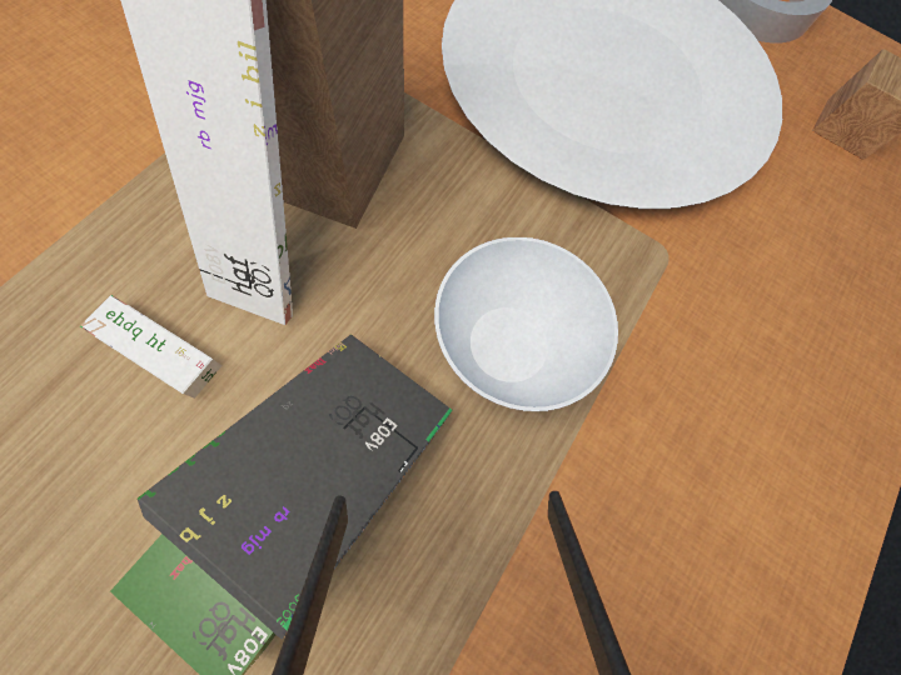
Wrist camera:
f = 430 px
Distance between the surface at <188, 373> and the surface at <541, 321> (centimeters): 19.7
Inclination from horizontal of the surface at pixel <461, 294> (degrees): 62
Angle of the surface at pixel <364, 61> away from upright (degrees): 0
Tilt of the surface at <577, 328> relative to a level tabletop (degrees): 60
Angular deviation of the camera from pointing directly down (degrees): 20
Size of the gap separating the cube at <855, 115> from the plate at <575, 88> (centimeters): 3.9
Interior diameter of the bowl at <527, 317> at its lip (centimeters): 9.1
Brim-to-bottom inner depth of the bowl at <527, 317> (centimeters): 4.2
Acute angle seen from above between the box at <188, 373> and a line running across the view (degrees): 31
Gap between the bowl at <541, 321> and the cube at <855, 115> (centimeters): 27.6
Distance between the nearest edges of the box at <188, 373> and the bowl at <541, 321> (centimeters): 12.0
